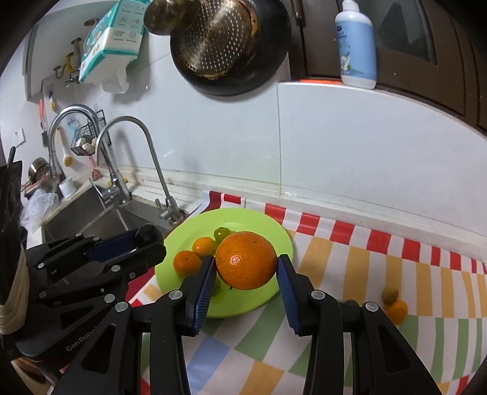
Which horizontal direction in the camera image points from the yellowish fruit at (390, 294) toward the large orange at (247, 260): left or right?
A: right
B: left
Answer:
B
If the yellowish fruit at (390, 294) were in the middle of the frame, which direction, left or right, would the camera turn to put the large orange at (247, 260) there instead?
A: left
B: right
Answer:
A
